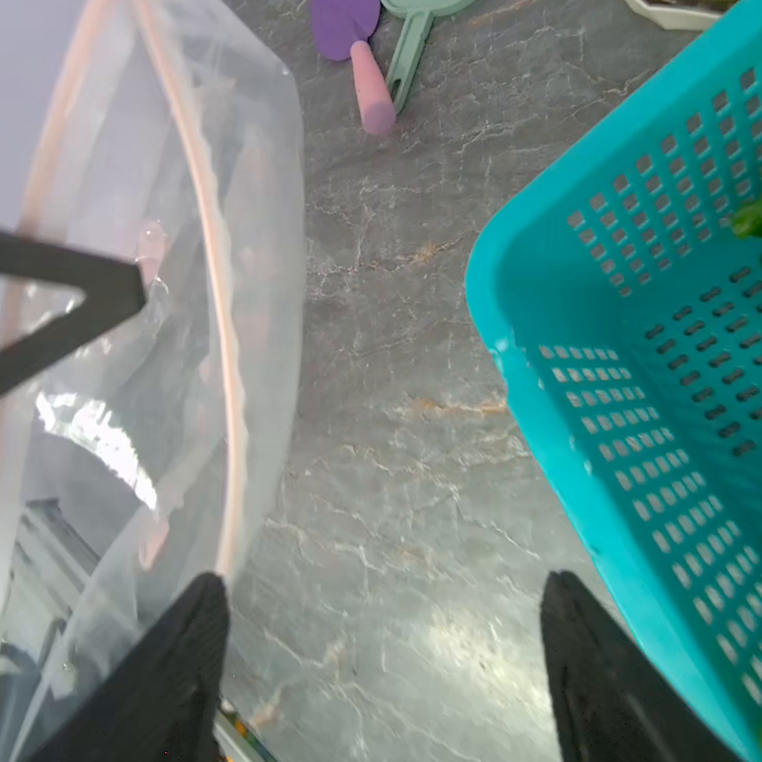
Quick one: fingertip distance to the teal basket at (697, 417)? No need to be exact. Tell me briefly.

That's about 22 centimetres.

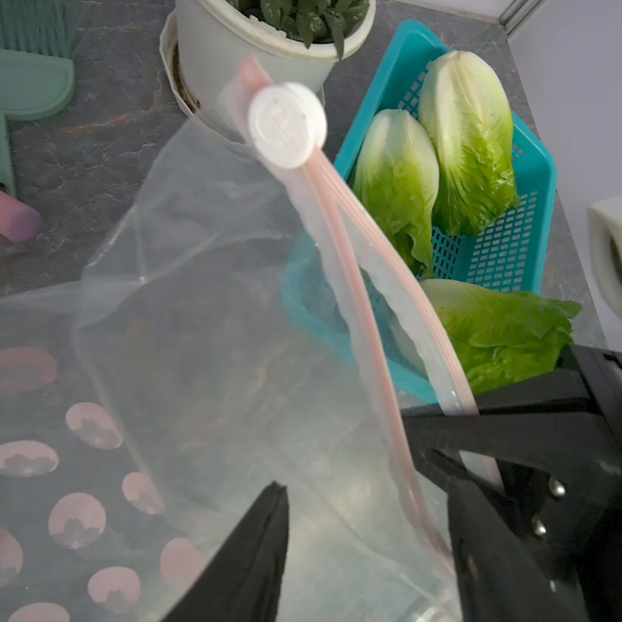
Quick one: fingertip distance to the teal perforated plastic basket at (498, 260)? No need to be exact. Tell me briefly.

That's about 40 centimetres.

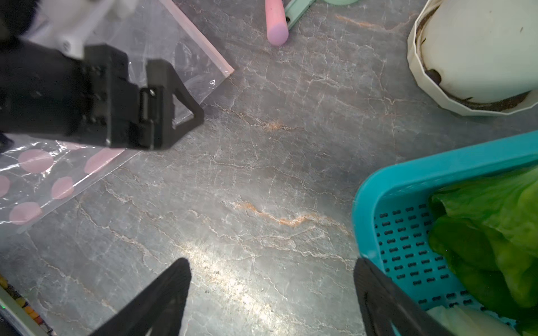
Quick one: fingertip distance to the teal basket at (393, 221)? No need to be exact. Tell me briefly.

That's about 19 centimetres.

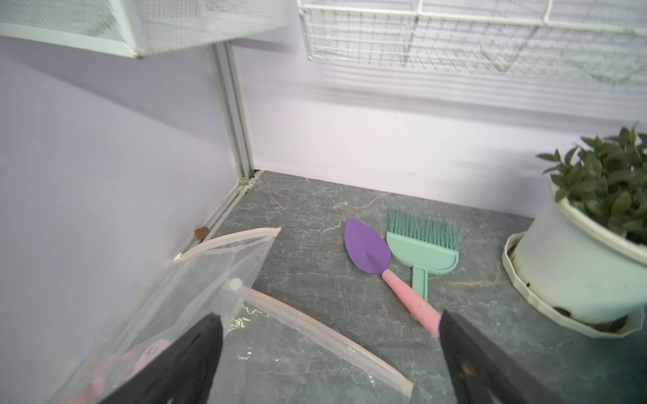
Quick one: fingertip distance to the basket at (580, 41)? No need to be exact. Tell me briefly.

That's about 33 centimetres.

